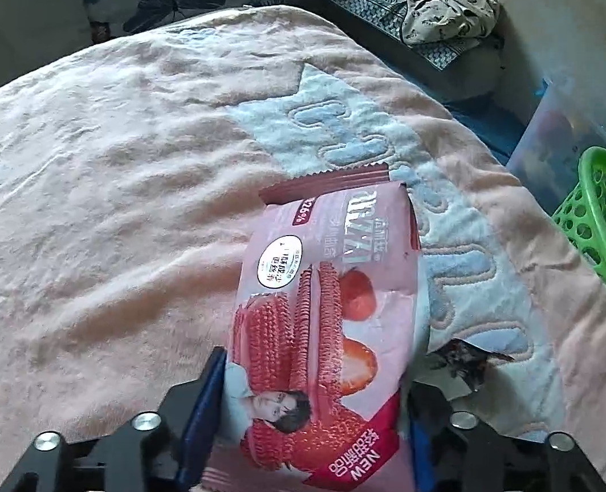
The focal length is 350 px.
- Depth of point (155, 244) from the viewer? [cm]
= 14.7
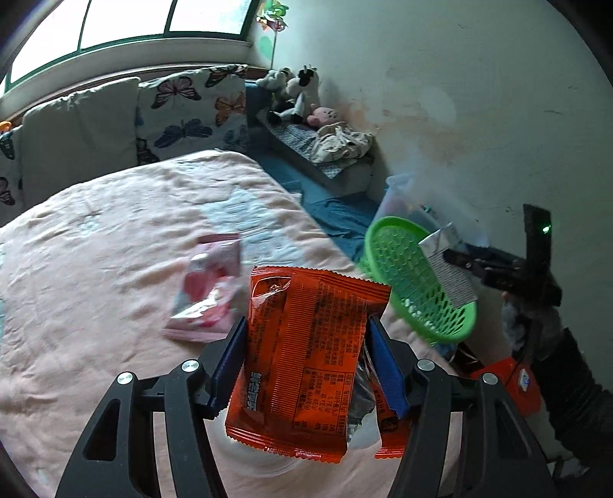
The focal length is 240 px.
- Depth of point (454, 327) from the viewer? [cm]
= 37.2
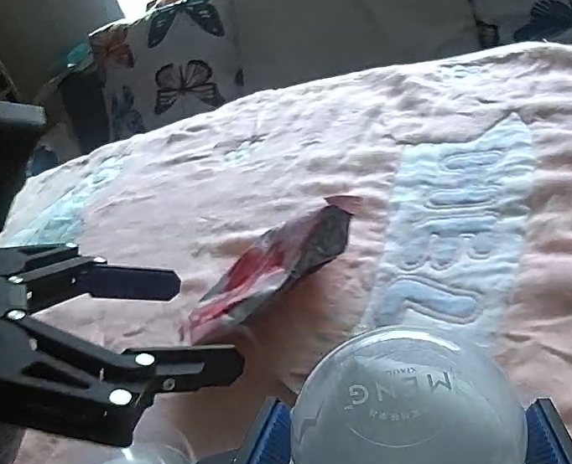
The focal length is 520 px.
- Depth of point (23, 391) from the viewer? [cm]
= 15.3
